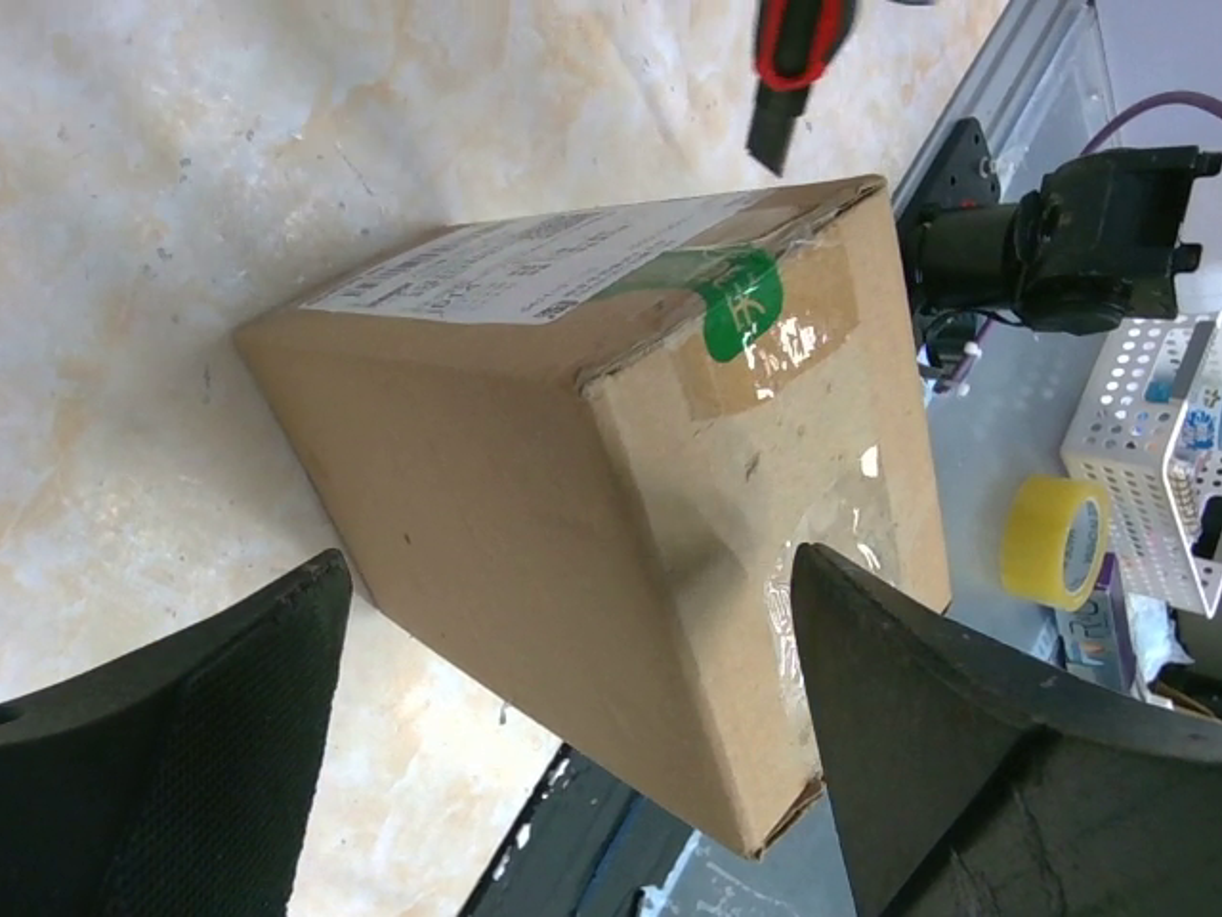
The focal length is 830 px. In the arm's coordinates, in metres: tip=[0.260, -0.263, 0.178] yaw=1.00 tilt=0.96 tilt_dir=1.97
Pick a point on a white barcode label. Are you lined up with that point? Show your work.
White barcode label: pixel (512, 295)
Where the gripper would land if it went straight down: (574, 565)
Offset right in the picture ≈ 0.013 m, ignoring height (the point only appears left of the landing spot because of the viewpoint)
Offset up in the picture ≈ 0.051 m
Picture right, in the arm's axes = (cos(yaw), sin(yaw)) = (cos(1.00), sin(1.00)) = (0.540, 0.841)
Picture up, in the arm's axes = (-sin(yaw), cos(yaw)) = (-0.841, 0.540)
Move = offset right · picture right + offset up · picture up = 0.013 · (0.540, 0.841) + 0.051 · (-0.841, 0.540) = (-0.036, 0.038) m
New position = tip + move = (0.260, -0.263) + (-0.036, 0.038) = (0.224, -0.225) m
Length of the move = √((-0.036)² + 0.038²) = 0.052 m
Lined up (within 0.02 m)? 0.052 ≥ 0.02, so no
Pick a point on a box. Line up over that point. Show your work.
Box: pixel (598, 396)
Where the gripper would land if it went straight down: (574, 565)
Offset right in the picture ≈ -0.008 m, ignoring height (the point only appears right of the landing spot because of the viewpoint)
Offset up in the picture ≈ 0.031 m
Picture right, in the arm's axes = (cos(yaw), sin(yaw)) = (cos(1.00), sin(1.00)) = (0.540, 0.841)
Picture up, in the arm's axes = (-sin(yaw), cos(yaw)) = (-0.841, 0.540)
Move = offset right · picture right + offset up · picture up = -0.008 · (0.540, 0.841) + 0.031 · (-0.841, 0.540) = (-0.030, 0.010) m
New position = tip + move = (0.260, -0.263) + (-0.030, 0.010) = (0.230, -0.253) m
Length of the move = √((-0.030)² + 0.010²) = 0.032 m
Lined up before the move (within 0.02 m)? 0.032 ≥ 0.02, so no
